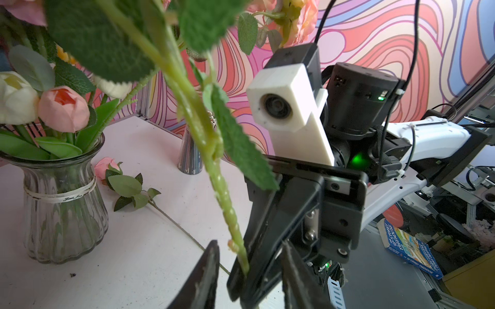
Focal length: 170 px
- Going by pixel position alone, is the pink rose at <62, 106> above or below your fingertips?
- Above.
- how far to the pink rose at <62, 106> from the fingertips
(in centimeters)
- About 18.7cm.
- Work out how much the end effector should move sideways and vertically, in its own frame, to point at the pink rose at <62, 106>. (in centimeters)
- 15.8cm left; 5.4cm up.
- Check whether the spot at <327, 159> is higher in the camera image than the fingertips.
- Yes.
